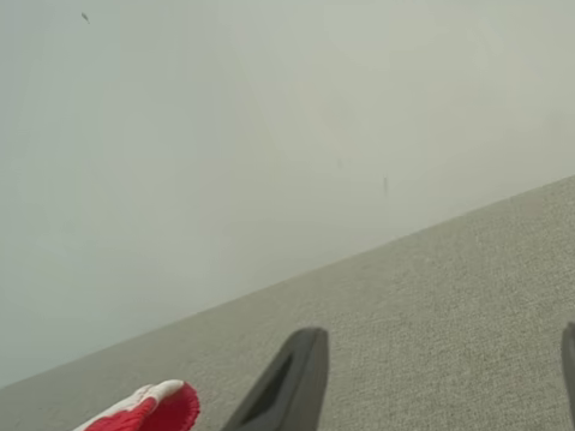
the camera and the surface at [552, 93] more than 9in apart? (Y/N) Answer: Y
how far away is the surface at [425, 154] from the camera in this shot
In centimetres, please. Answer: I'd say 56.7cm.
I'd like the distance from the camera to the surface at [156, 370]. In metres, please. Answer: Looks like 0.418m.
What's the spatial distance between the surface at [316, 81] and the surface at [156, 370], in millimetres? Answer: Just about 292mm.
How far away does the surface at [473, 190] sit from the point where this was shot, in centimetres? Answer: Roughly 56.9cm from the viewpoint.
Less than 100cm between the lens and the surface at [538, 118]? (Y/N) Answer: Y
